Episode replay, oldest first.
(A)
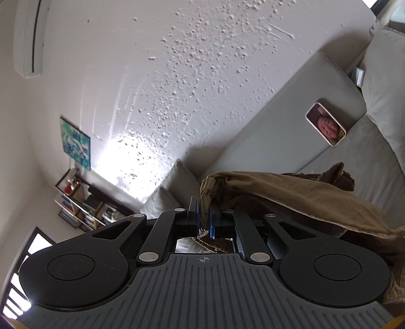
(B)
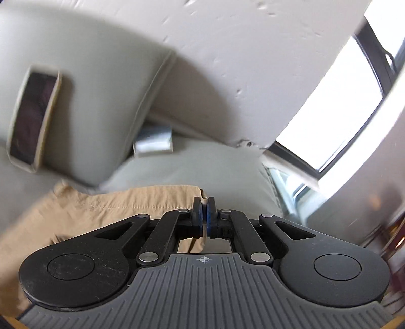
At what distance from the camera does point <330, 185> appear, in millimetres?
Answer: around 728 mm
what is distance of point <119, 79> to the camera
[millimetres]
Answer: around 247 mm
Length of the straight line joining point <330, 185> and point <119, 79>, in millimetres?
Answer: around 878 mm
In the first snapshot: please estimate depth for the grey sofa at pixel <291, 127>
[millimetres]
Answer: around 655 mm
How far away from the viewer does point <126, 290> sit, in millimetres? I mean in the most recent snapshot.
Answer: around 42 mm
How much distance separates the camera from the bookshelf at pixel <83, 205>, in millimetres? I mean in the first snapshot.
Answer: around 1885 mm
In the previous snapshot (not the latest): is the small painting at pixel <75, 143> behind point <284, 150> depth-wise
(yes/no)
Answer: yes
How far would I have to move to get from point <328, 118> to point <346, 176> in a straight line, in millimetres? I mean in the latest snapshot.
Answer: around 287 mm
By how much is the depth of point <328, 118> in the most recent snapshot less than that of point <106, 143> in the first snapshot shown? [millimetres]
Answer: 649 mm
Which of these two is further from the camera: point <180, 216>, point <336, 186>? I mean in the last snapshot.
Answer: point <336, 186>
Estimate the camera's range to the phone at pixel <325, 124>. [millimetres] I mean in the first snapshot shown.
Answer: around 555 mm
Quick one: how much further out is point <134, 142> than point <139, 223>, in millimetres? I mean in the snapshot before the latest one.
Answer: around 1064 mm
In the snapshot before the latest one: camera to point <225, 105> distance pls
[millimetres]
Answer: around 801 mm
